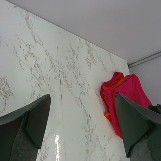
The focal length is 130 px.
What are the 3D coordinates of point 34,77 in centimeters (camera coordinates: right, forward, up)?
(-12.1, 34.6, 0.8)

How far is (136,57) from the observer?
785mm

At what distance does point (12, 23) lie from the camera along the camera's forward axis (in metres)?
0.352

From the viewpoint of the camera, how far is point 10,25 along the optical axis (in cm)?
34.6

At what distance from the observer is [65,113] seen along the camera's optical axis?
380 millimetres

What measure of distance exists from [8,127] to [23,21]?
1.265 ft

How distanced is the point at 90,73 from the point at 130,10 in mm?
258

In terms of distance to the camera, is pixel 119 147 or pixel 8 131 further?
pixel 119 147

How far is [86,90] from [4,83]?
26.2 cm

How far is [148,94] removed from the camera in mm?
758

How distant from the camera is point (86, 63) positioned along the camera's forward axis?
0.519 m

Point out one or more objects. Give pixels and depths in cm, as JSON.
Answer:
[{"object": "bright orange t-shirt", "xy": [108, 116], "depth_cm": 50.0}]

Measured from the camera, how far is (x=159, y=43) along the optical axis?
0.661 metres

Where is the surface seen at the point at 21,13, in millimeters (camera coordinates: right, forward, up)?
(-170, 380, 193)

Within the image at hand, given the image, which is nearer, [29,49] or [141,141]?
[141,141]

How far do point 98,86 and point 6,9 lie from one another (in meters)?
0.388

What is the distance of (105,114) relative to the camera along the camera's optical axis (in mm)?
493
